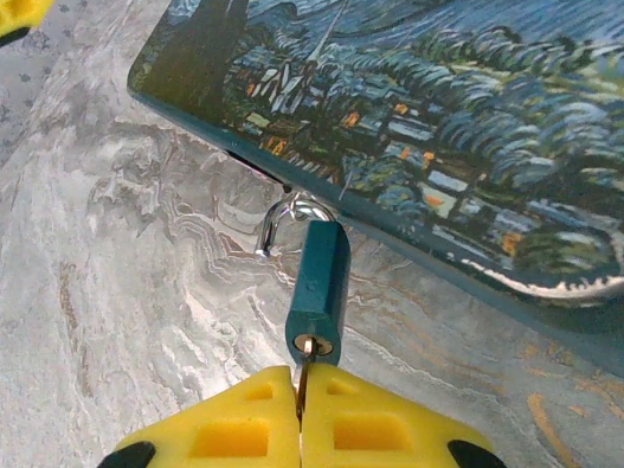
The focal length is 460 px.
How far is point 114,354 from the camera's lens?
23.8 centimetres

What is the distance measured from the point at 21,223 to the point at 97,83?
14.7 centimetres

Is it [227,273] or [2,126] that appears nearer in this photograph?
[227,273]

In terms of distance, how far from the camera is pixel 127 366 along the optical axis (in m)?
0.23

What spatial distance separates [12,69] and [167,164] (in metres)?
0.47

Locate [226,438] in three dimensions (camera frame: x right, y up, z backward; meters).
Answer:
(-0.013, -0.032, -0.073)

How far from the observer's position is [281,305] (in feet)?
0.59

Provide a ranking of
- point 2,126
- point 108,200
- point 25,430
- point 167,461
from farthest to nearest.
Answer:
point 2,126, point 108,200, point 25,430, point 167,461

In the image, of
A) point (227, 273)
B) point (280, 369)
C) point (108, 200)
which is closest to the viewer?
point (280, 369)

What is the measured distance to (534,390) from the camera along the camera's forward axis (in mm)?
117

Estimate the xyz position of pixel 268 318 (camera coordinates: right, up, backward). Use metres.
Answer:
(-0.017, -0.033, -0.182)

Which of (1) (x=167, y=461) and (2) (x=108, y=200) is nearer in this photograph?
(1) (x=167, y=461)

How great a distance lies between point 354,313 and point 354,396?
0.08 metres

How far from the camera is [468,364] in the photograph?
0.13 metres

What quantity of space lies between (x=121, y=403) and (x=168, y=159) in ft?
0.46

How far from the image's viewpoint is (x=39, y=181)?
0.42 meters

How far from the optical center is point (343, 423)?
73 millimetres

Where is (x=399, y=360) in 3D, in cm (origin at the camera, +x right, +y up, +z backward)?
(2.6, -3.8, -14.2)

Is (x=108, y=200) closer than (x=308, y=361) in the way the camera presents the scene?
No

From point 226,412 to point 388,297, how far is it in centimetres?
8.8

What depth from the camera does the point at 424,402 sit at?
0.13m

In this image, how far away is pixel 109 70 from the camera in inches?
16.56
